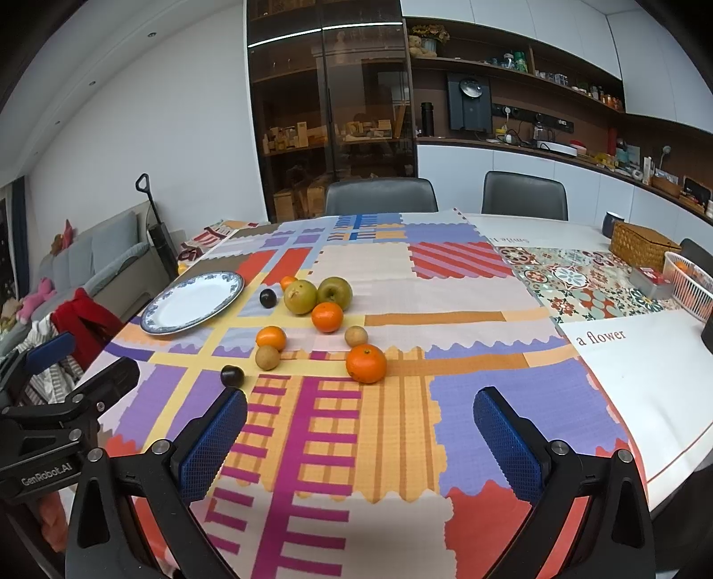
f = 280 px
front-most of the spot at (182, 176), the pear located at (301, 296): pear located at (301, 296)
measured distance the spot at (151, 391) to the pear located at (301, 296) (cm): 24.8
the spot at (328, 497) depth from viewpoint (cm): 17.7
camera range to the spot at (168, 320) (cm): 40.0
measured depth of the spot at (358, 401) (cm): 25.9
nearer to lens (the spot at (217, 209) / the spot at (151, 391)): spot at (151, 391)
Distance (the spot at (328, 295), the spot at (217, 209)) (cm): 184.3
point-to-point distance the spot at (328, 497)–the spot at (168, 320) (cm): 40.6
